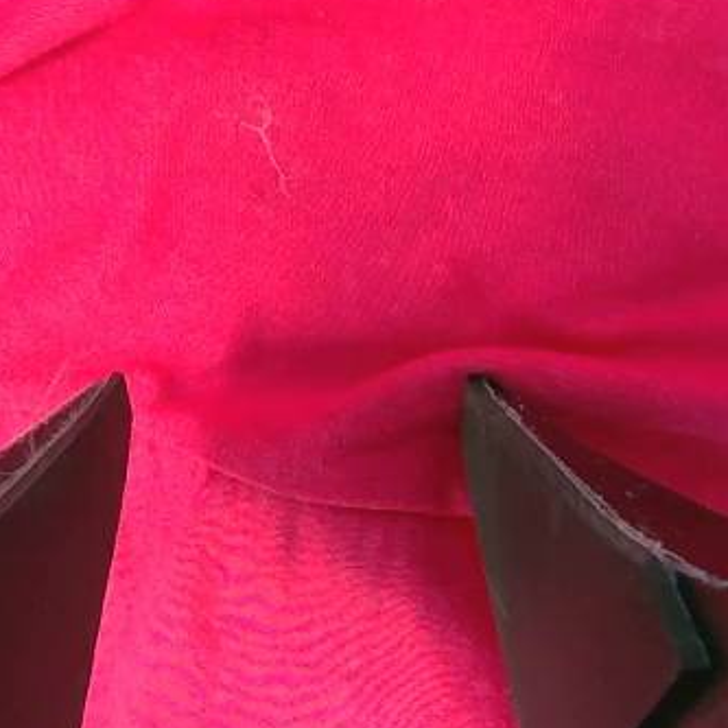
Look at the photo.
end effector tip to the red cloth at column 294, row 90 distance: 5.6 centimeters
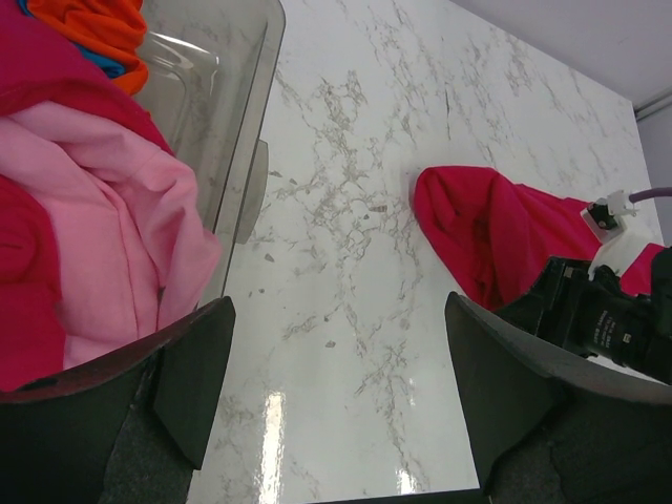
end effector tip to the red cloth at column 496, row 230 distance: 38.0 centimeters
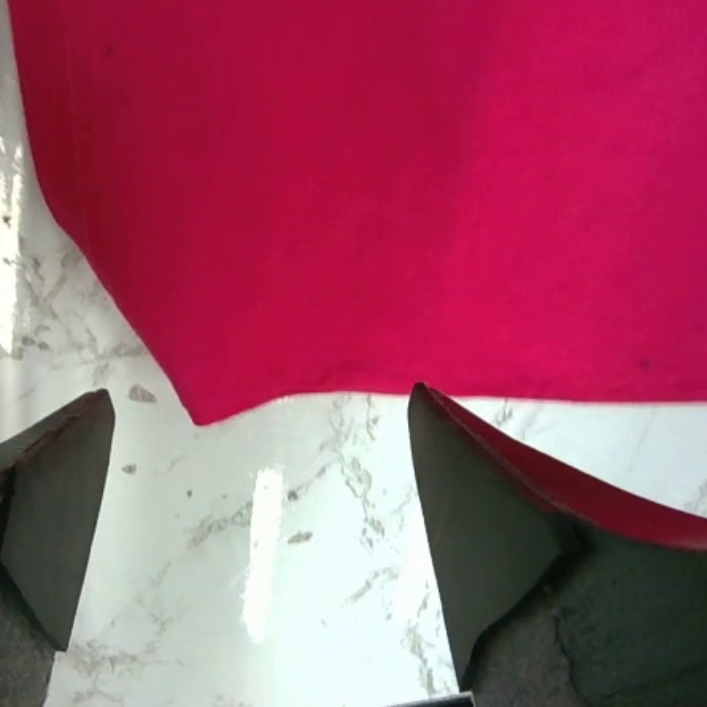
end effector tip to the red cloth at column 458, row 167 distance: 11.7 centimeters
